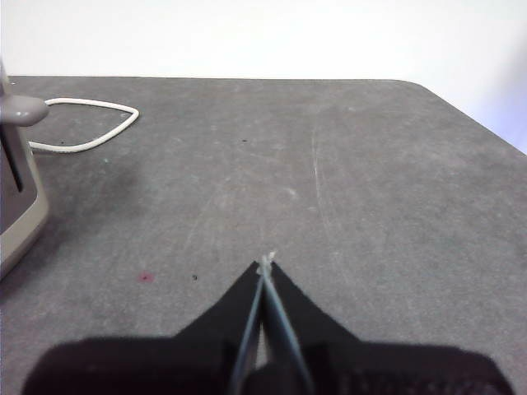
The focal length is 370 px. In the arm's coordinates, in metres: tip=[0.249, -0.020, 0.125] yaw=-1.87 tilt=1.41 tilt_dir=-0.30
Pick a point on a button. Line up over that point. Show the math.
Button: pixel (20, 109)
Where the gripper would land: below the picture
Offset right in the picture ≈ -0.155 m
Offset up in the picture ≈ 0.122 m
Picture right, in the arm's axes = (cos(yaw), sin(yaw)) = (cos(-1.87), sin(-1.87)) = (-0.295, -0.956)
Picture up, in the arm's axes = (-sin(yaw), cos(yaw)) = (0.956, -0.295)
Move = offset right × picture right + offset up × picture up = -0.155 × (-0.295, -0.956) + 0.122 × (0.956, -0.295) = (0.162, 0.112) m
Target = tip + move = (0.249, -0.020) + (0.162, 0.112) = (0.411, 0.092) m
Length of the move = √(0.162² + 0.112²) = 0.197 m
Already lined up (within 0.02 m)? 0.197 ≥ 0.02, so no
